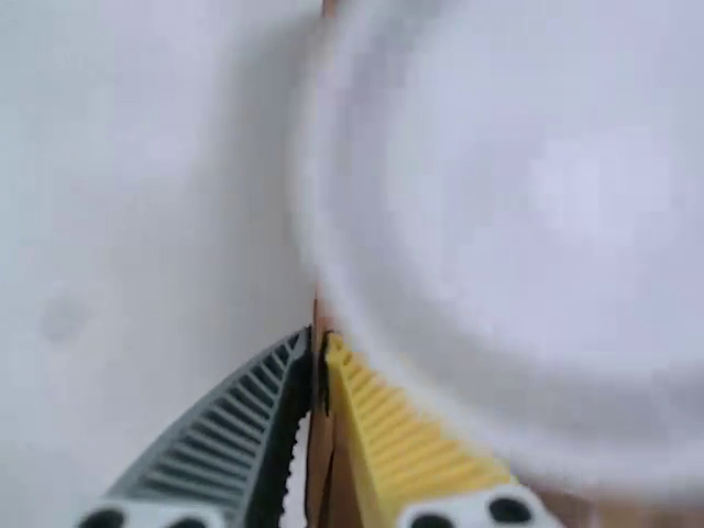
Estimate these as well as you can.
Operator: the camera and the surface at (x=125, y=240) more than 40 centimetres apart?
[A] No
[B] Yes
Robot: A
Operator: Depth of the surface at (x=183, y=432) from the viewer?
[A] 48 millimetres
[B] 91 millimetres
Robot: B
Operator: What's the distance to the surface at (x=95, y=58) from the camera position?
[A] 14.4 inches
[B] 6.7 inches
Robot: B
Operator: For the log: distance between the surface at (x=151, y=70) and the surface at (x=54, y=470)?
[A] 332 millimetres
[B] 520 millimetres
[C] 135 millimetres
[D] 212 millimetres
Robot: C
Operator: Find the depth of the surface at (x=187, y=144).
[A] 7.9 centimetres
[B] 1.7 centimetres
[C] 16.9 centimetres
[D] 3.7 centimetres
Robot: C
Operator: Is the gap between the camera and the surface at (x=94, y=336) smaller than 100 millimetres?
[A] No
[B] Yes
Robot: A
